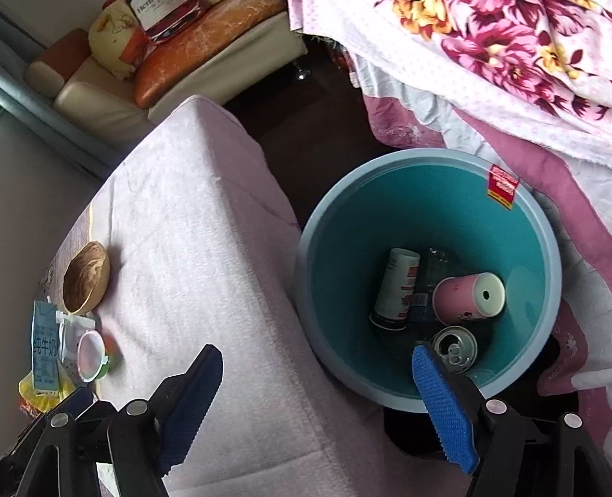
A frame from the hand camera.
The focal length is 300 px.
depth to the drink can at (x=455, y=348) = 28.1 cm
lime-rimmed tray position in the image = no lime-rimmed tray in this image
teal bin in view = true
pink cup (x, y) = (x=467, y=295)
